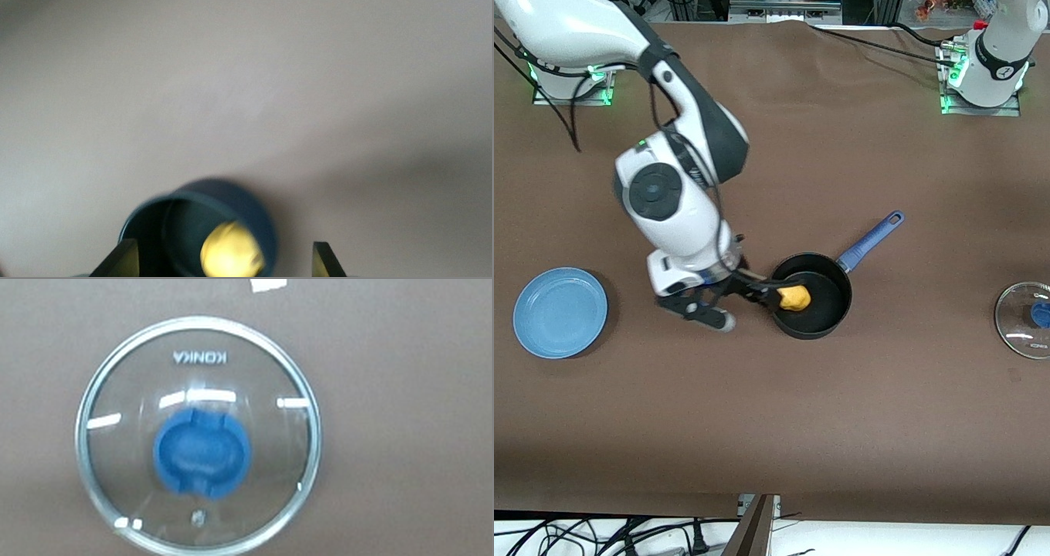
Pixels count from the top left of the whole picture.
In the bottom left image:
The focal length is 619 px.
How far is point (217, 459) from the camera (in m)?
0.399
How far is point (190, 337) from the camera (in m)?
0.423
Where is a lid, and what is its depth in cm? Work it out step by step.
Position in the image: (198, 463)
Edge pixels: (77, 439), (319, 439)
Apparent span = 319 - 77 = 242 px
True span ≈ 17.1 cm
Depth = focal length · true span / apparent span = 619 · 17.1 / 242 = 43.7 cm
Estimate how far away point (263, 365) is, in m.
0.430
